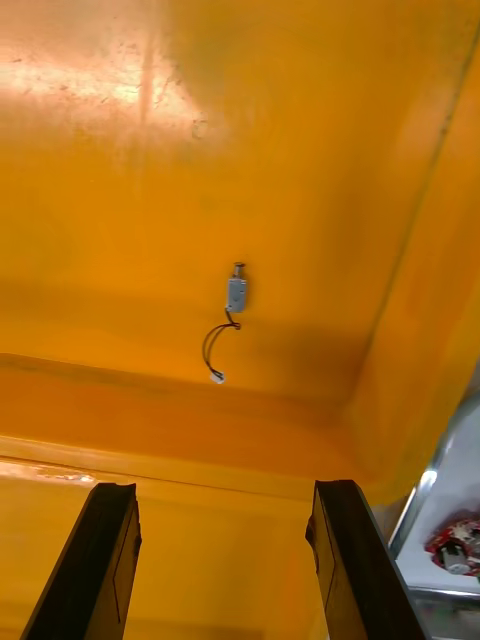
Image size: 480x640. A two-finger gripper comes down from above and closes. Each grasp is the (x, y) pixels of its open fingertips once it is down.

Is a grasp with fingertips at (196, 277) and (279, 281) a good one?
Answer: Yes

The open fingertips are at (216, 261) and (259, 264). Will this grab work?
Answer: No

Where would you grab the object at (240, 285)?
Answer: [[209, 285], [264, 293]]

